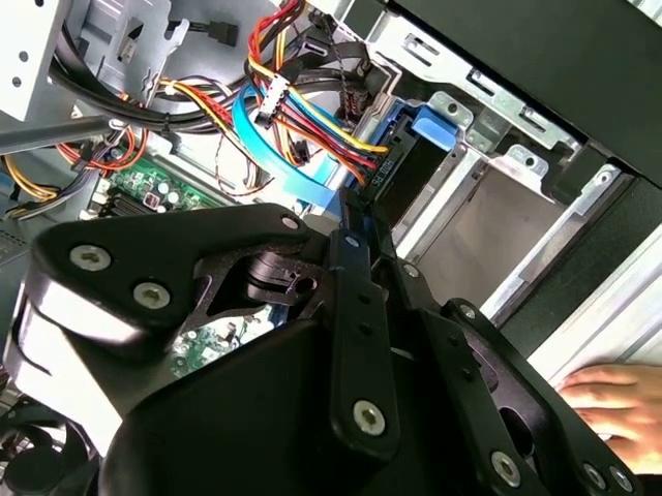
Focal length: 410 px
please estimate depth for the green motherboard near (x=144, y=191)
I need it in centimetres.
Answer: Around 31.5cm
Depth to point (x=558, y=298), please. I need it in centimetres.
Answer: Around 15.6cm
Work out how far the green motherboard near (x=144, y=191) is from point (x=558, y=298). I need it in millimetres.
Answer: Around 287mm
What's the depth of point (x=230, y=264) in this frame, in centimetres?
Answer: Around 9.7cm
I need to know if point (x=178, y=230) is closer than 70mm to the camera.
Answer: No
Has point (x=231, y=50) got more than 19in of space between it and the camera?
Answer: No
